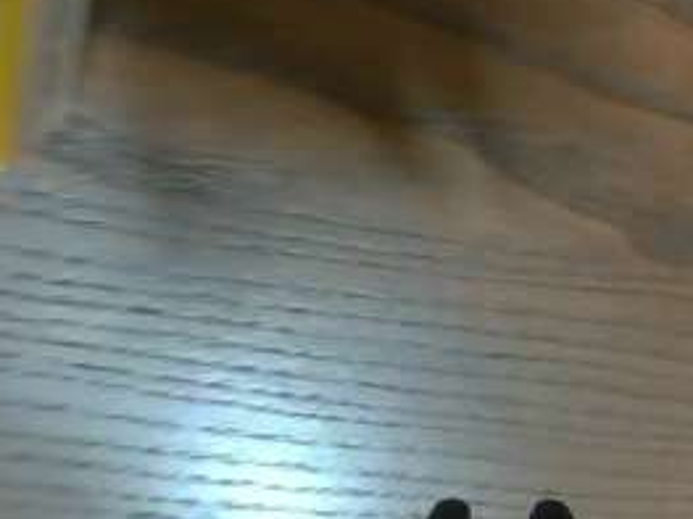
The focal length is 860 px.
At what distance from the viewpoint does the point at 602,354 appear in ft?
0.469

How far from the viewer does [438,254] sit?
0.133 meters

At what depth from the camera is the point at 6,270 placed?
0.129 metres

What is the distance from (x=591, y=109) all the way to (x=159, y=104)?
6.3 centimetres

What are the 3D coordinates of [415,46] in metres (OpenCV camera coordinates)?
(0.010, -0.030, 0.122)

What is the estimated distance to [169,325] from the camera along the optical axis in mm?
134

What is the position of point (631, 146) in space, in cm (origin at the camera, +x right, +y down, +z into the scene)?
(4.5, -1.8, 13.0)

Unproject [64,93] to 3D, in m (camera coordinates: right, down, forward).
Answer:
(-0.036, -0.022, 0.118)

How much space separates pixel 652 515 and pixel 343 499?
5.9 centimetres

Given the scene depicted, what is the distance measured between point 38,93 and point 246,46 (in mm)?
31

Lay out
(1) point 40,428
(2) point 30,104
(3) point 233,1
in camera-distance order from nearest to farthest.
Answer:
(2) point 30,104 < (3) point 233,1 < (1) point 40,428

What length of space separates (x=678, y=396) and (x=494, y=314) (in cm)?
4.0

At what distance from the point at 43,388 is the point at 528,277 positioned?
7.5cm

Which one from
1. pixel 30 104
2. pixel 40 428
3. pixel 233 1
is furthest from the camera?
pixel 40 428

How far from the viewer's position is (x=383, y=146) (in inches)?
4.99

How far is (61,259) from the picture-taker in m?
0.129

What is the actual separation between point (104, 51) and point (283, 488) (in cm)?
7.4

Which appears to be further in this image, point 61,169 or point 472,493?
point 472,493

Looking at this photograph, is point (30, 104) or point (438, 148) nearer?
point (30, 104)

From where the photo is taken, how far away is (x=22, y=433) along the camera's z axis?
13.8cm

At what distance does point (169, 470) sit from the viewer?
0.468ft

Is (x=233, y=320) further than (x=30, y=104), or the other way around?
(x=233, y=320)

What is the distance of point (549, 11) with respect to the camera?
0.399ft
